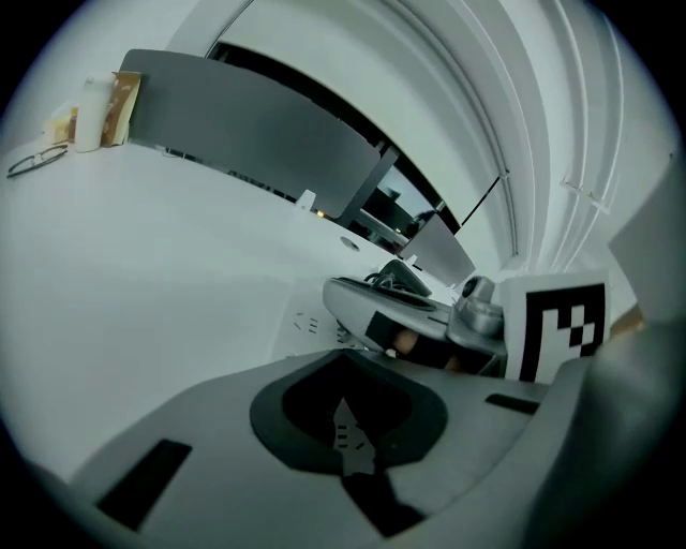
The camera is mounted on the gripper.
**Question:** closer one? point (248, 316) / the white power strip at (304, 321)
**Answer:** point (248, 316)

**Question:** Check which of point (219, 311) and point (250, 203) is farther from the camera.
**Answer:** point (250, 203)

**Question:** Is point (256, 154) or point (429, 208) the nearer one?
**Answer:** point (256, 154)

**Question:** what depth is point (435, 288) at
(Unit: centimeters)
**Answer:** approximately 74.3 cm

**Question:** How far off is point (371, 214) from whoever took this picture in centimeters?
**Answer:** approximately 145.8 cm

**Question:** If you stretched a string from point (429, 208) straight to the white power strip at (304, 321), how long would it be in centimeters?
**Answer:** approximately 122.7 cm

